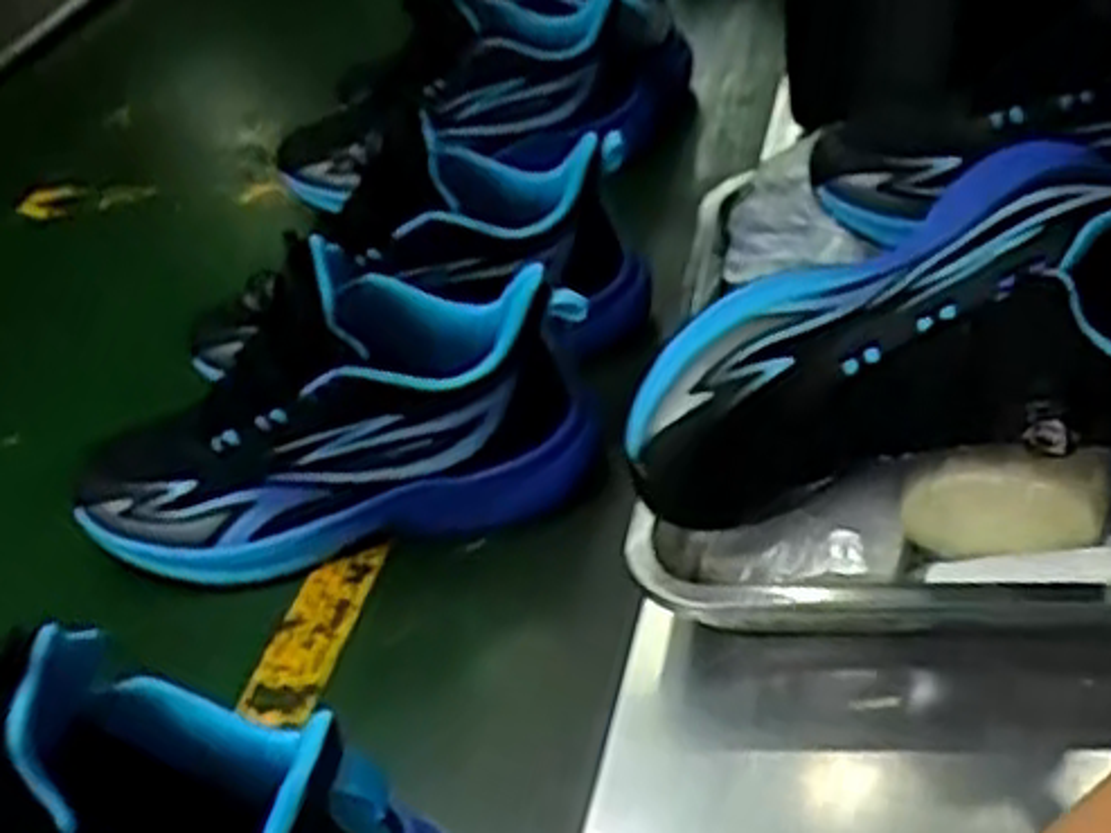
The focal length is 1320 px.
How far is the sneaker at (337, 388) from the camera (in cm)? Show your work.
Edges: (73, 515), (585, 398)
Physical span across the line of sight: about 27.9 cm
Apparent span = sqrt((585 - 73)^2 + (515 - 398)^2) = 525 px
Distance = focal length * physical span / apparent span = 1320 * 27.9 / 525 = 70.1 cm
